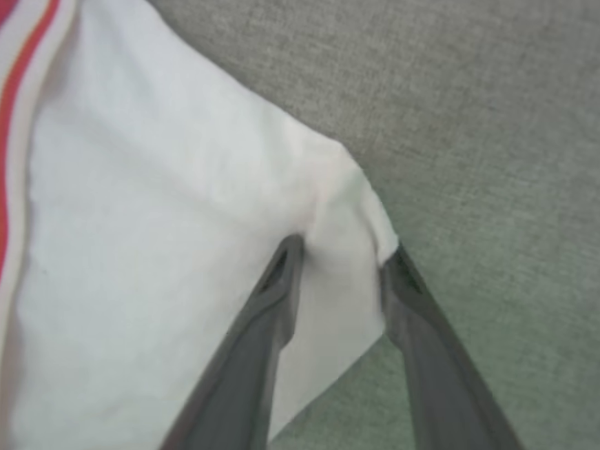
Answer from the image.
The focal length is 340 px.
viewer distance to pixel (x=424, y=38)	86 mm
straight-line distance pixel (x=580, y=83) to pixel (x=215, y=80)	100 mm
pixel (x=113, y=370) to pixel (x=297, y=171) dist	82 mm
